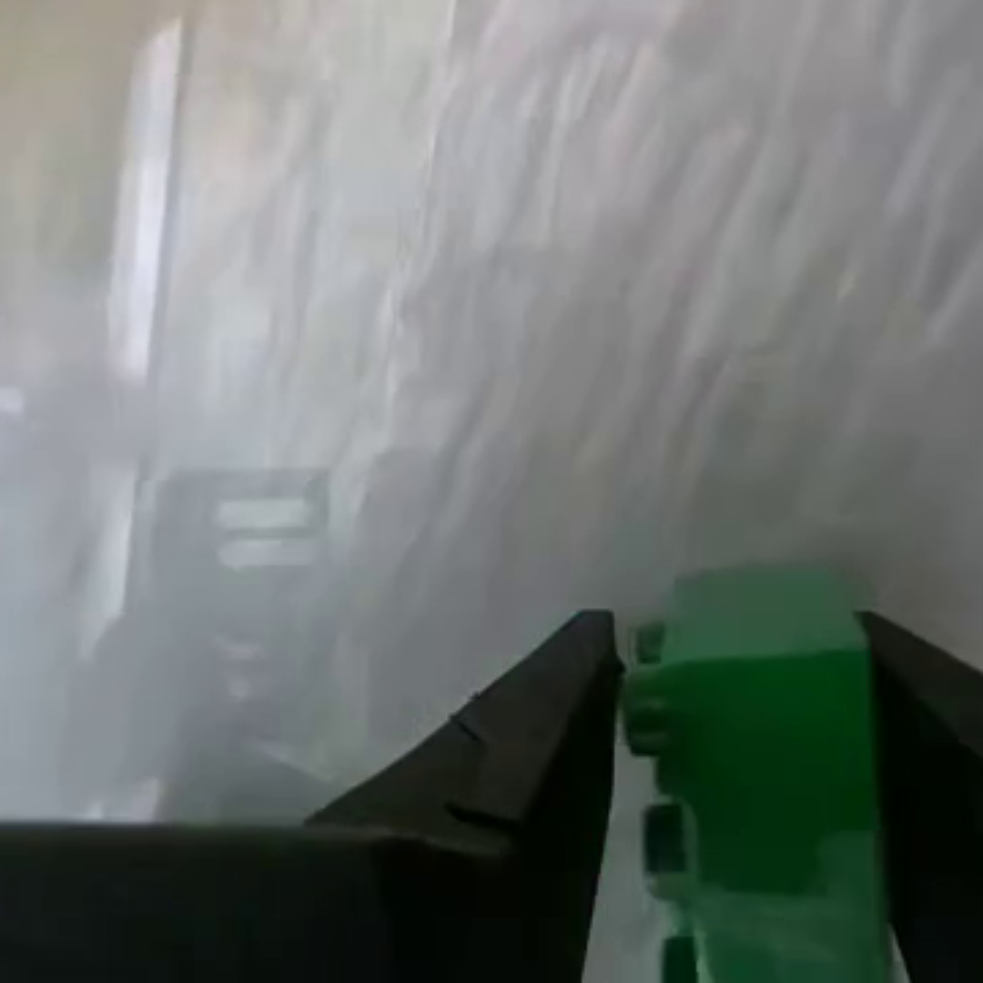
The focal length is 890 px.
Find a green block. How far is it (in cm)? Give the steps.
Pixel: (746, 705)
Opposite edges: (658, 785), (876, 770)
Apparent size = √((876 − 658)² + (785 − 770)²) = 219 px
True size ≈ 2.1 cm
Distance from the camera = focal length × true size / apparent size = 890 × 2.1 / 219 = 8.5 cm
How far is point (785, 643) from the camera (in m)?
0.086
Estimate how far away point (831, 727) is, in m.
0.084
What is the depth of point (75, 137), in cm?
9.9
